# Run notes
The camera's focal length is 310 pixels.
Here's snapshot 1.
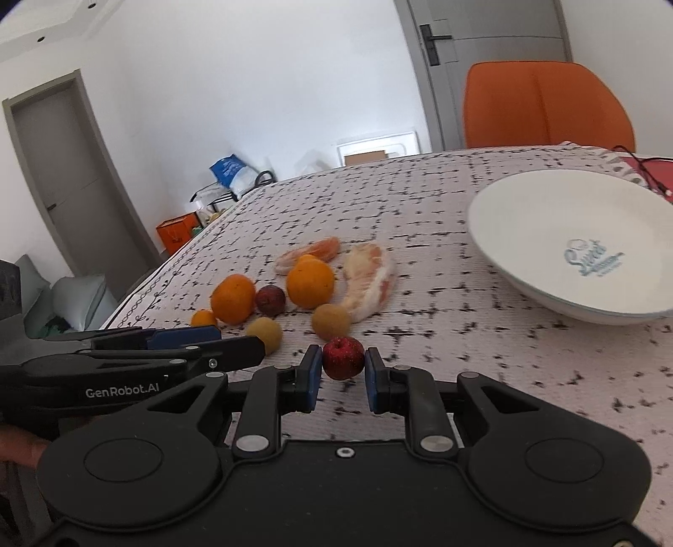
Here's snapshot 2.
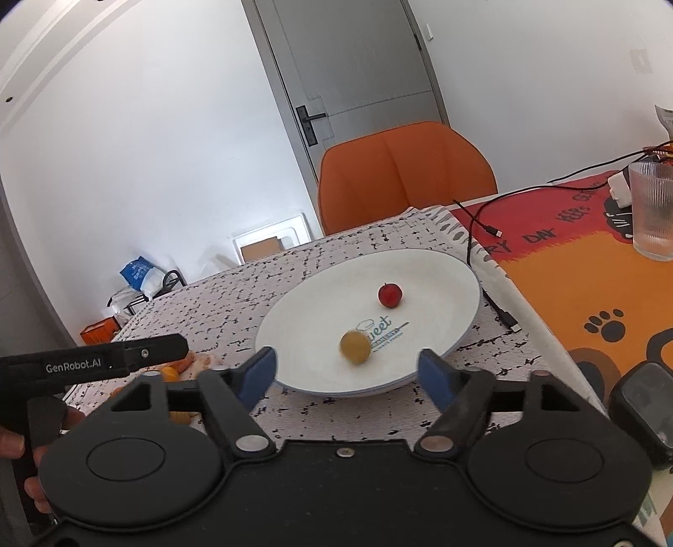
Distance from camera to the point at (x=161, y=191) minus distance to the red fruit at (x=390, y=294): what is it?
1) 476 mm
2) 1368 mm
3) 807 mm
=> 2
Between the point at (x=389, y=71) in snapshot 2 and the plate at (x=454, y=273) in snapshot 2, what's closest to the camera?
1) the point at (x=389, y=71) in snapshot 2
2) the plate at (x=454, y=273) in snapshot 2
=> 2
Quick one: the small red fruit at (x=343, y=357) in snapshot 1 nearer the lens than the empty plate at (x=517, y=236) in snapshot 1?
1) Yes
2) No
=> 1
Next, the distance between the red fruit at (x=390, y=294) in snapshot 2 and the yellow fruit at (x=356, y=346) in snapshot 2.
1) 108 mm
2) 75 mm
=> 2
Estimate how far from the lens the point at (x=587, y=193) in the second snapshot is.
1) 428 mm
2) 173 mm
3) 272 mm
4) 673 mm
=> 1
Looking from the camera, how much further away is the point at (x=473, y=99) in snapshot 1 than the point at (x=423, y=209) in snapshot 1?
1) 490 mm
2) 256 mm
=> 2
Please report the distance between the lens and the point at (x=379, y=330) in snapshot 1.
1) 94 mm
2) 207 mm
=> 2
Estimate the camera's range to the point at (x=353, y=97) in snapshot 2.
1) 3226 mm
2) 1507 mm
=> 2
